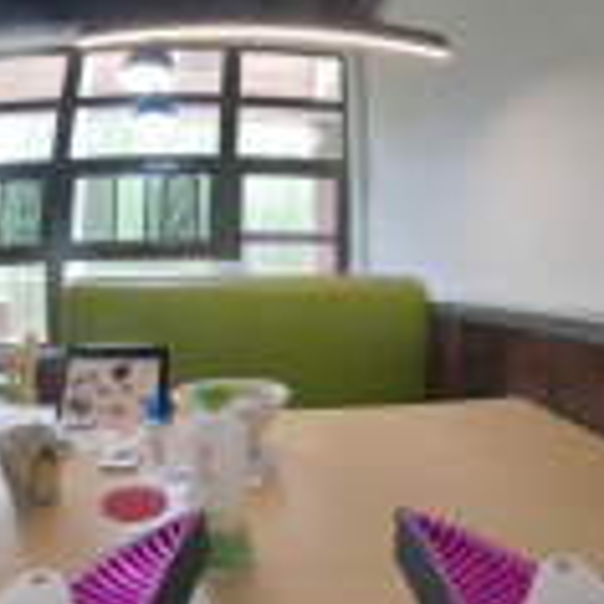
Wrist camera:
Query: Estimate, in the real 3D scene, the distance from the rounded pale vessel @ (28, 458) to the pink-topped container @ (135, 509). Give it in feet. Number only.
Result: 0.5
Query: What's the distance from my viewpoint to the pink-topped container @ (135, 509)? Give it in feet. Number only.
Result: 1.6
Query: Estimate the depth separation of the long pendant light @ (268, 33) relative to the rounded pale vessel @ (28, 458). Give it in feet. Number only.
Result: 2.5
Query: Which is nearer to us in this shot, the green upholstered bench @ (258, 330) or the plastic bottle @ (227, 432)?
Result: plastic bottle
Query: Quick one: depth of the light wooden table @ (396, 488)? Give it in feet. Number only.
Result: 1.9
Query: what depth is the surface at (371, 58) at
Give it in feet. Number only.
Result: 10.1
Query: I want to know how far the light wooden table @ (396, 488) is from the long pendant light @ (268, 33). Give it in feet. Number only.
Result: 4.2
